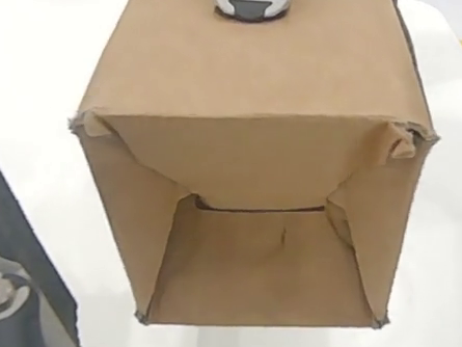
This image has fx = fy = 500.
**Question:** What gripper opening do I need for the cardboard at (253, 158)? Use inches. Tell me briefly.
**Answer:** The real width of the cardboard at (253, 158) is roughly 3.0 inches.

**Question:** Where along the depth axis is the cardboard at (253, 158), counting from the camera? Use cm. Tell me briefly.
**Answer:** The depth of the cardboard at (253, 158) is 11.9 centimeters.

